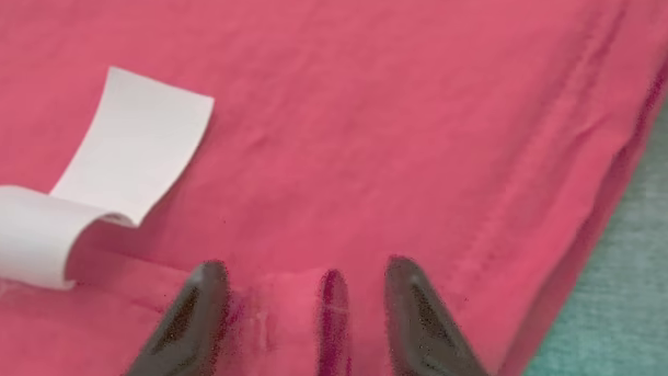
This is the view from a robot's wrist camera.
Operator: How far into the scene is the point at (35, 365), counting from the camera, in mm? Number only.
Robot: 107
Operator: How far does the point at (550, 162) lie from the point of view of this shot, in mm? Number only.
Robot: 115
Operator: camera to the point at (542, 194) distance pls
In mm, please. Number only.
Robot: 112
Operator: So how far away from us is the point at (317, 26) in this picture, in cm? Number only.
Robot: 13.9
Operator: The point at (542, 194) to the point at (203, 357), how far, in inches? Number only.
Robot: 2.9
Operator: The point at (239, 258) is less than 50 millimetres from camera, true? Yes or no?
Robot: no
